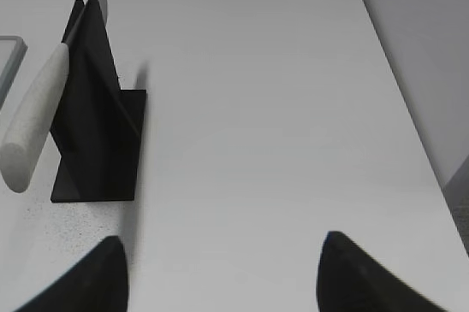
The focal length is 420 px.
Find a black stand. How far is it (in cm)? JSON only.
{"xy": [99, 118], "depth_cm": 39.5}
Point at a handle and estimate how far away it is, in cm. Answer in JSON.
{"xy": [25, 138], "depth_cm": 25.8}
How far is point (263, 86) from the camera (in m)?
0.511
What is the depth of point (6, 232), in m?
0.387
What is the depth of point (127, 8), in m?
0.608
